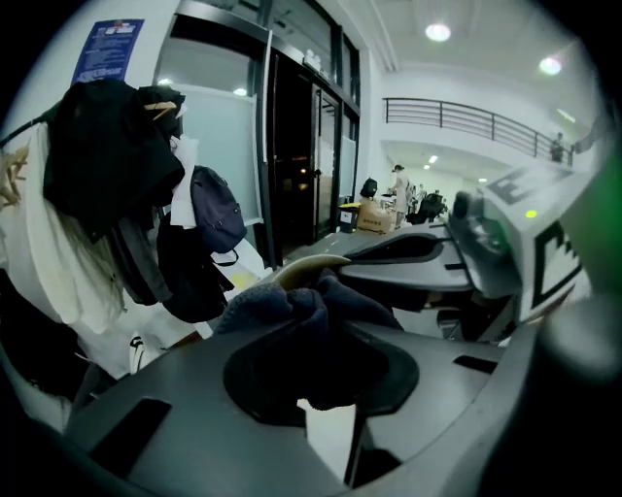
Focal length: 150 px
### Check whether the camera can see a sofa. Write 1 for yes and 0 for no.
0

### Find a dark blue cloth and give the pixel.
<277, 310>

